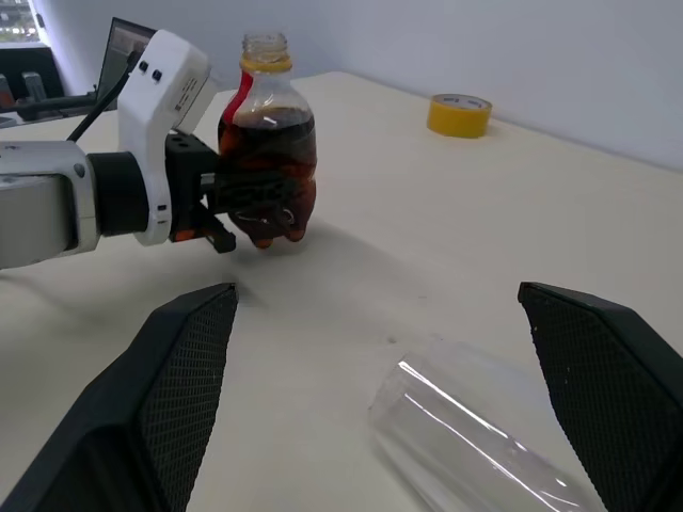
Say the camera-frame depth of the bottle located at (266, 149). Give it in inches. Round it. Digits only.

11

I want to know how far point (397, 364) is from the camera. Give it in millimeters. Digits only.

249

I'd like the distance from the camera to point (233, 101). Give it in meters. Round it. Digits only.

0.28

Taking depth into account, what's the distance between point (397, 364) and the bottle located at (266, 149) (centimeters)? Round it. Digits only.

16

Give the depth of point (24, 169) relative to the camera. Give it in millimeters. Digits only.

198

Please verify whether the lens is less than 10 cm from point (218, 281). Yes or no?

No.

